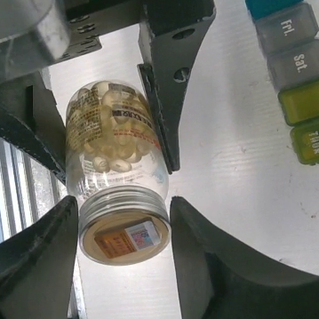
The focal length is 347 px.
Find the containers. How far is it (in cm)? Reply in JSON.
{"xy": [298, 53], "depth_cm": 25.0}
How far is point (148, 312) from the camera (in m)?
0.315
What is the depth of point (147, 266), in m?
0.316
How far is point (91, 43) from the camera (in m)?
0.159
